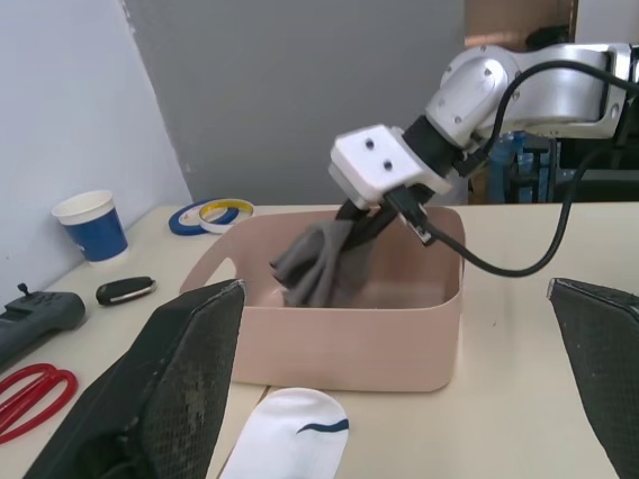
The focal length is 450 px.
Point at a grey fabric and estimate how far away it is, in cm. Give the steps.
Position in the image: (338, 276)
Edges: (272, 263), (369, 263)
Span in pixels = 369 - 272 = 97 px
Physical span: about 8.8 cm
Distance from the camera = focal length * physical span / span in pixels = 450 * 8.8 / 97 = 40.8 cm
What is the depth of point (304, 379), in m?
0.391
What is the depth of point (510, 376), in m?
0.366
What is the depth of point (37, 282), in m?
0.634
